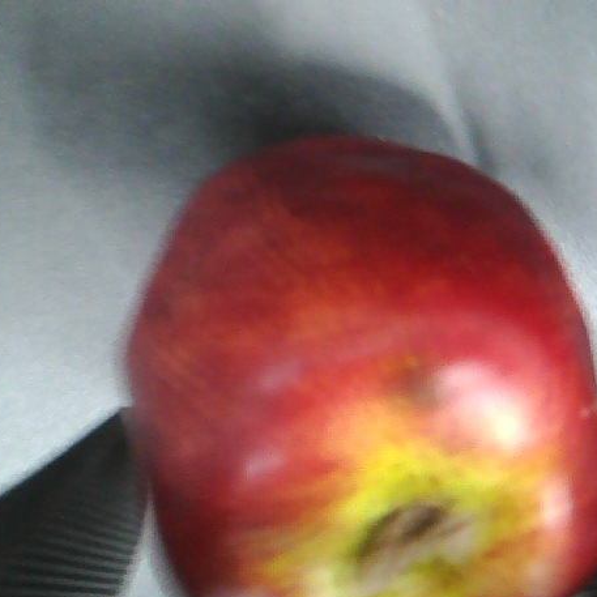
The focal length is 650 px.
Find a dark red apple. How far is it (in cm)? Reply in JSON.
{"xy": [372, 430], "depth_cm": 7.8}
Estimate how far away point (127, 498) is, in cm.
9.7
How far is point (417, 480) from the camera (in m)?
0.081
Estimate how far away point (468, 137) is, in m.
0.124
